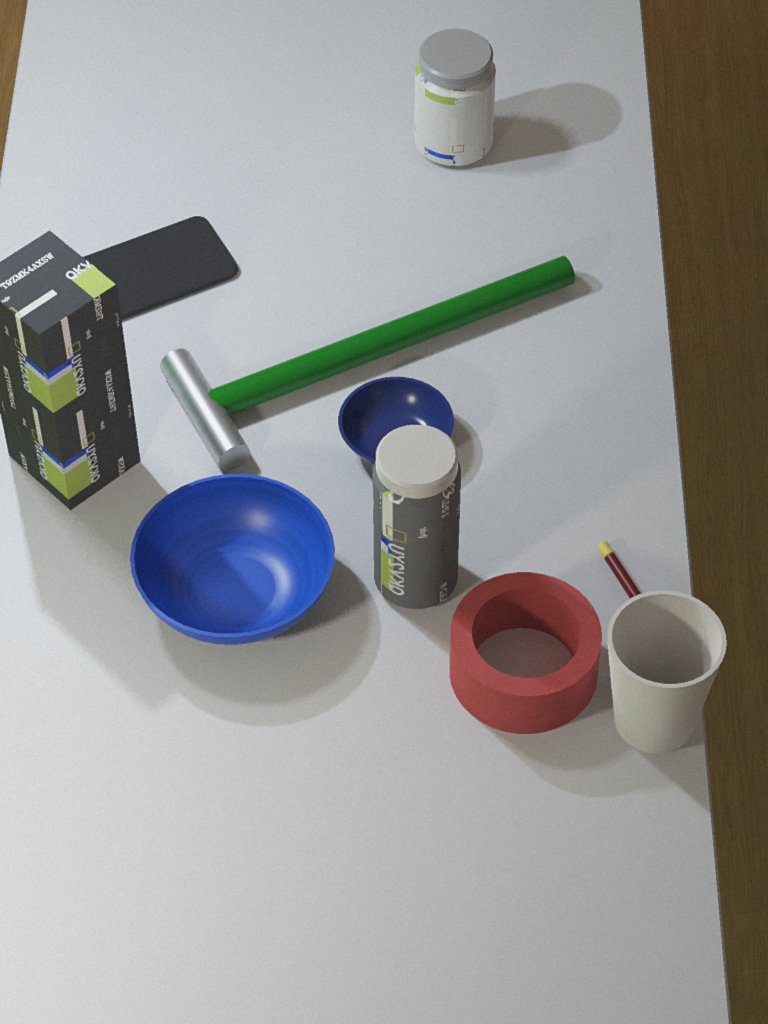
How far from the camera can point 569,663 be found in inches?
64.68

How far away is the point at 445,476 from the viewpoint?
1.622 meters

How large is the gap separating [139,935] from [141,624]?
0.252 m

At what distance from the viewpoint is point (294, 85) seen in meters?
2.079

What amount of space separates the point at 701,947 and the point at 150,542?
1.614 feet

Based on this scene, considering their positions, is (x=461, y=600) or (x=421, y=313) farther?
(x=421, y=313)

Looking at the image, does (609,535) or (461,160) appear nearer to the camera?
(609,535)

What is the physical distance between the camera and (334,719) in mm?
1673

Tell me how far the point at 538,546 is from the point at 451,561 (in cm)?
9.4

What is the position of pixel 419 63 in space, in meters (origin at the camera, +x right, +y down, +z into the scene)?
(0.029, -0.369, 1.953)

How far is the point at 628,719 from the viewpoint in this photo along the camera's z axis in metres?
1.629

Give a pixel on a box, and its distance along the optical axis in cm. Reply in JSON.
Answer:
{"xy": [64, 371], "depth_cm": 167.9}

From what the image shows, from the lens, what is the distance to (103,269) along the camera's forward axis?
6.338ft

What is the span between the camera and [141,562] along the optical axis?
1717 mm

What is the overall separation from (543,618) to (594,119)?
54.4 cm

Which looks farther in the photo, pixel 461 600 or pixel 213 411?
pixel 213 411

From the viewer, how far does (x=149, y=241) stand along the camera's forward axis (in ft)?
6.402

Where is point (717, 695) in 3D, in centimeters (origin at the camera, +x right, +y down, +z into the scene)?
(36.7, 20.2, 261.3)
